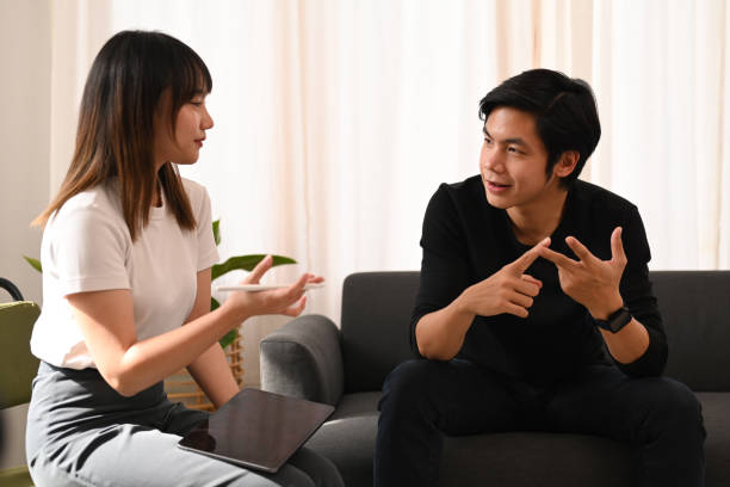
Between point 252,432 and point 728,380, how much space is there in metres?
1.73

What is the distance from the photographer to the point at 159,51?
43.2 inches

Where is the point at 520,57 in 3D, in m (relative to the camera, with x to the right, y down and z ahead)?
(0.64, -0.76, 2.64)

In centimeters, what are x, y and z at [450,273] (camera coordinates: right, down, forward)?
(21, 7, 155)

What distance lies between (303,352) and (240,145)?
1.22m

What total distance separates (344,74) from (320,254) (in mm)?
755

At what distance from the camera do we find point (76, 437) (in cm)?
103

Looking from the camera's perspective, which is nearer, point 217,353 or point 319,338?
point 217,353

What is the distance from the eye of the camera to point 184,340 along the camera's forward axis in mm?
1002

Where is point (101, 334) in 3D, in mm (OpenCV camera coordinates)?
(-408, 141, 999)

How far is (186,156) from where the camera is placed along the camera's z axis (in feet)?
3.84

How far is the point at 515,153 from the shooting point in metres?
1.48

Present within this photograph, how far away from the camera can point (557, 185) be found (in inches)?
62.5

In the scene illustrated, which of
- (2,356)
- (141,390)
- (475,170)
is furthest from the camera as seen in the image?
(475,170)

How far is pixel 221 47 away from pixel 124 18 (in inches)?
16.9

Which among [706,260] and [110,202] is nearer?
[110,202]

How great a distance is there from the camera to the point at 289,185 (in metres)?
2.71

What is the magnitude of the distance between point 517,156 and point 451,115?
48.8 inches

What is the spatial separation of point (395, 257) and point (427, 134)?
53cm

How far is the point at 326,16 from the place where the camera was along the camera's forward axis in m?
2.67

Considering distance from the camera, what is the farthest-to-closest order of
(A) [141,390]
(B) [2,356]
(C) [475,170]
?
1. (C) [475,170]
2. (B) [2,356]
3. (A) [141,390]

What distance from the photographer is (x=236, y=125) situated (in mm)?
2709

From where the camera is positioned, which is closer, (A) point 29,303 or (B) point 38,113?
(A) point 29,303
